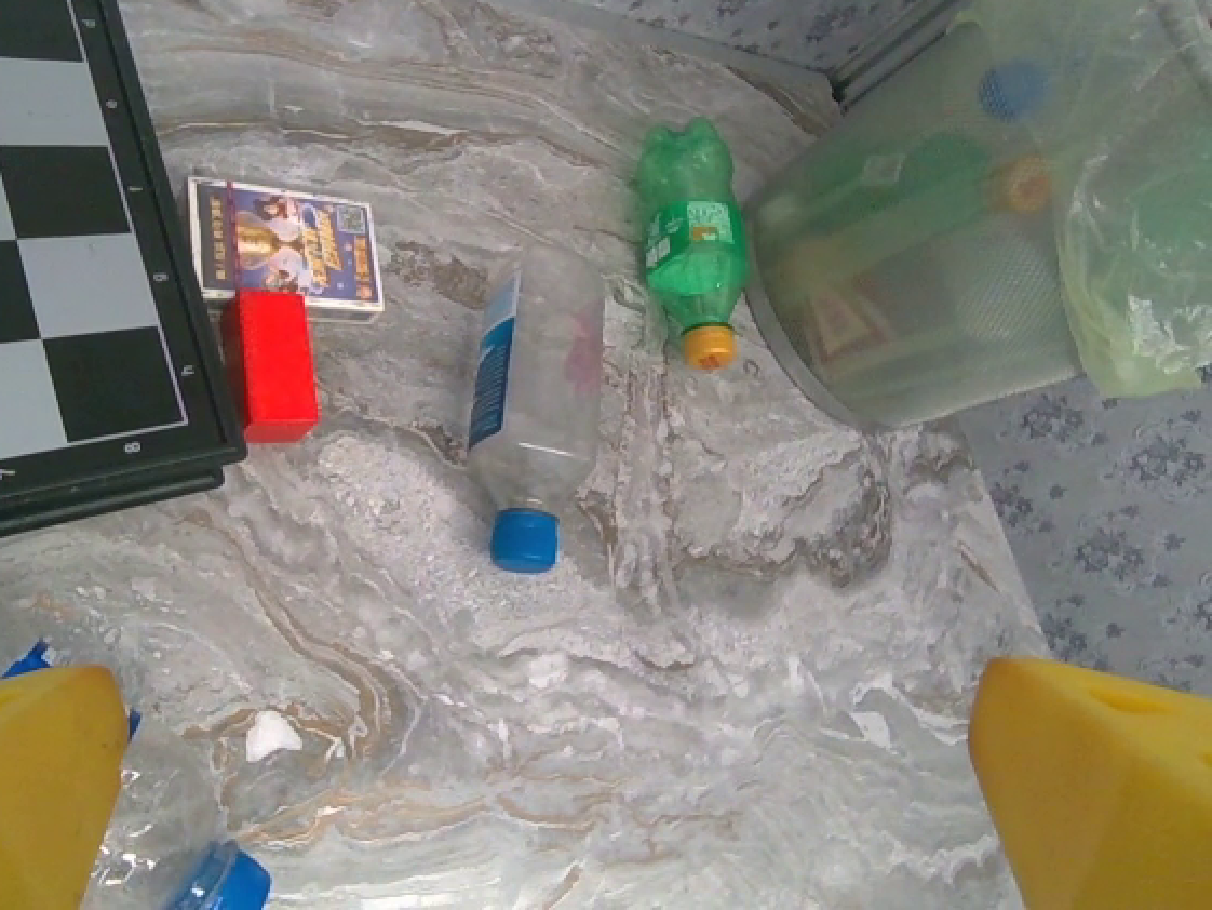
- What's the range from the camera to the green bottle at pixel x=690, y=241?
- about 19.7 inches
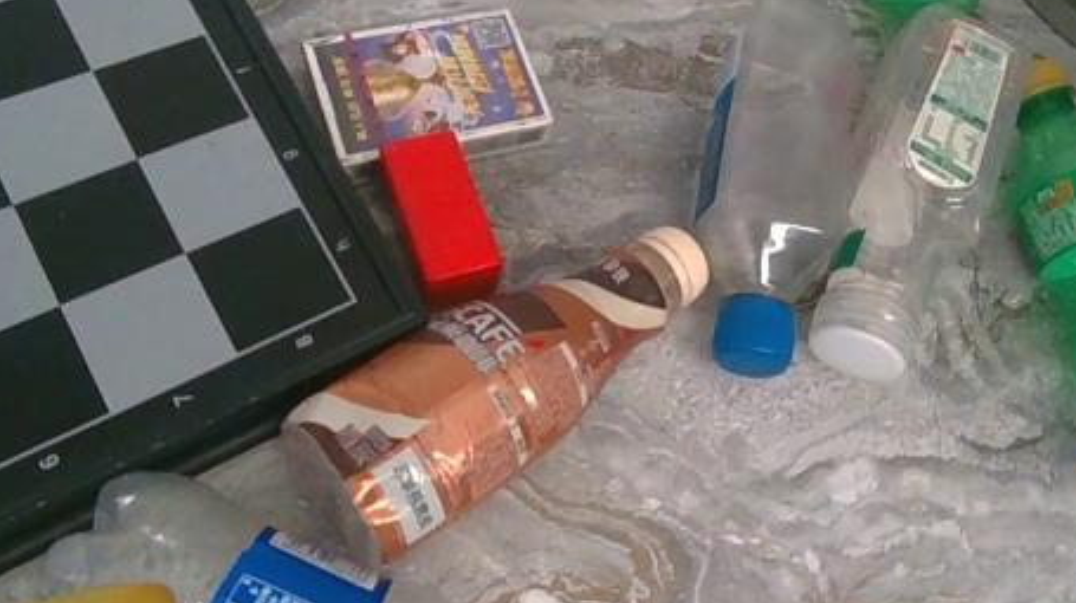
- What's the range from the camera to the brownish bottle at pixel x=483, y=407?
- about 11.3 inches
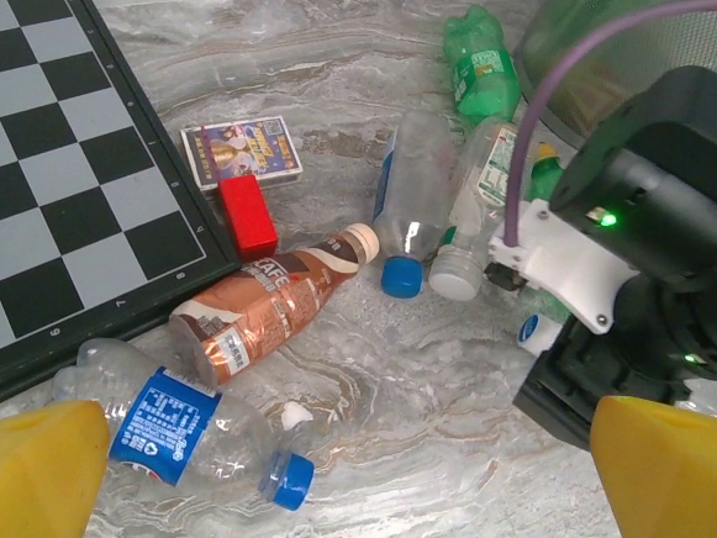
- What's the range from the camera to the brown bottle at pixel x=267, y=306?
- about 12.0 inches
